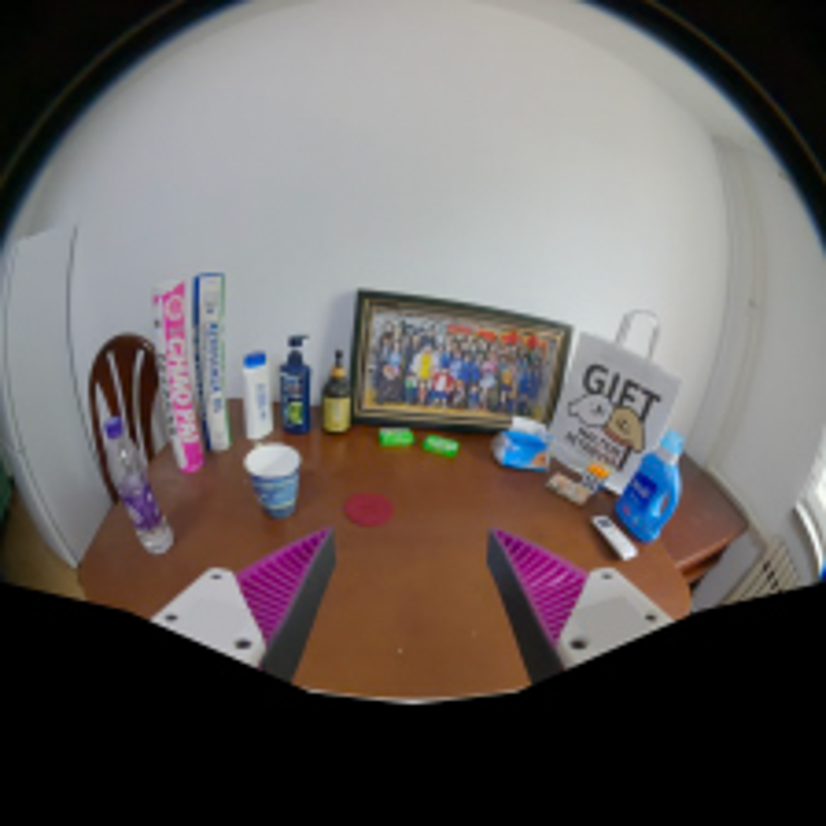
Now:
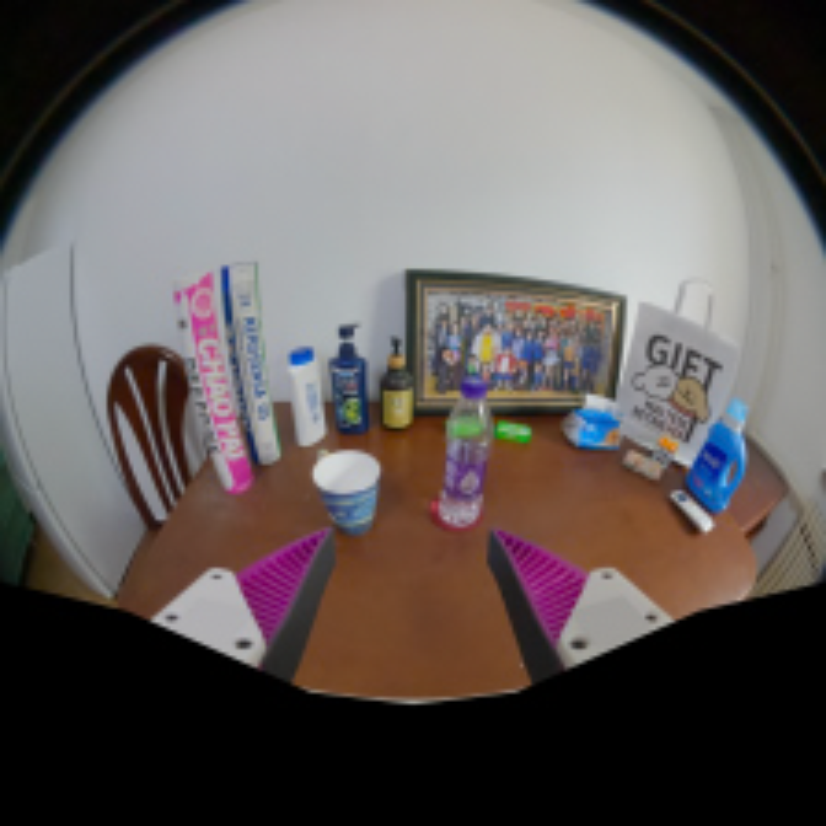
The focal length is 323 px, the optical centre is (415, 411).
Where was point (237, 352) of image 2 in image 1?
[200, 351]
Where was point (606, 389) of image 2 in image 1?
[544, 413]
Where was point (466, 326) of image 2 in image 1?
[408, 345]
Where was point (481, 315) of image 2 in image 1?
[422, 335]
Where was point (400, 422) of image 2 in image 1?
[337, 426]
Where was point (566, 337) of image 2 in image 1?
[505, 361]
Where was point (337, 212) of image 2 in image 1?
[304, 230]
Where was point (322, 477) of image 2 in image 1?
[254, 464]
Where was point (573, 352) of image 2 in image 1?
[511, 376]
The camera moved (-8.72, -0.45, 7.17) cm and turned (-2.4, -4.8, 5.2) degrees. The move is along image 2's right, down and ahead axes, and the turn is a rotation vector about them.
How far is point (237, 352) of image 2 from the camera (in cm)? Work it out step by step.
Same point in image 1: (200, 351)
Lens distortion: too large to triangulate
Depth: about 48.0 cm
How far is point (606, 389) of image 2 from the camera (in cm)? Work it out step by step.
Same point in image 1: (544, 413)
Lens distortion: too large to triangulate
Depth: about 80.4 cm
